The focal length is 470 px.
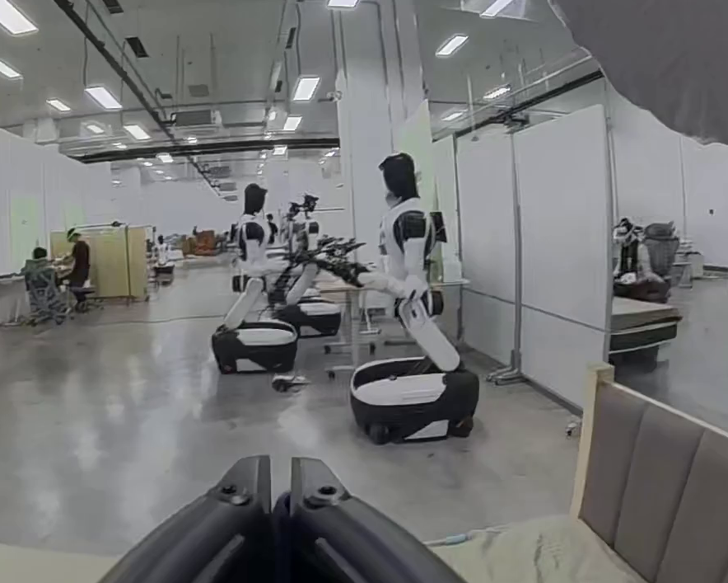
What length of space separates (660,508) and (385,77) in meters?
6.124

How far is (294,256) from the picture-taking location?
3761 millimetres

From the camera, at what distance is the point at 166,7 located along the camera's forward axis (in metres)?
6.394

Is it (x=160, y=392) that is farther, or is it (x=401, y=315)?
(x=160, y=392)

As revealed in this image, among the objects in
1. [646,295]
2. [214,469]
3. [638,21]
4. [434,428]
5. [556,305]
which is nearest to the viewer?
[638,21]

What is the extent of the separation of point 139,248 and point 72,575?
7.333 m

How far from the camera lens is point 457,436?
2584 mm

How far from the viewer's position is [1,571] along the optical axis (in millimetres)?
701

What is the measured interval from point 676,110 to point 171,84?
9052 mm

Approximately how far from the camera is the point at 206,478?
2140mm

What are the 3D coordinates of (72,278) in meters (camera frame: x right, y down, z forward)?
(-4.518, -0.174, 6.350)

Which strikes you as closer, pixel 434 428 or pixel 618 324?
pixel 434 428

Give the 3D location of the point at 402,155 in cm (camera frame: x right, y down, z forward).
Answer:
(22.8, -75.2, 255.5)

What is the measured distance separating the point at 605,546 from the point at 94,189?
334.30 inches

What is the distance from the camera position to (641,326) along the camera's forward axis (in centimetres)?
348.4

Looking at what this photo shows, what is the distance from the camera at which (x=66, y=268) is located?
6229 millimetres

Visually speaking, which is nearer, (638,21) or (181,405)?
(638,21)

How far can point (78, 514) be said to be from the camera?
1.675 m

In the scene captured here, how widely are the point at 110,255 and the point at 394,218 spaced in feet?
20.988

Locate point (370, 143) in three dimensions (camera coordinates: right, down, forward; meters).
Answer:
(0.120, -1.959, 6.050)

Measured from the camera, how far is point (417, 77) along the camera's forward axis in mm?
5978

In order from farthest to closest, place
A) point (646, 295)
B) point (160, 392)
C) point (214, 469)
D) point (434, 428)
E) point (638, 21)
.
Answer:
point (646, 295) → point (160, 392) → point (434, 428) → point (214, 469) → point (638, 21)

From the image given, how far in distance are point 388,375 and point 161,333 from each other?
379.7 cm
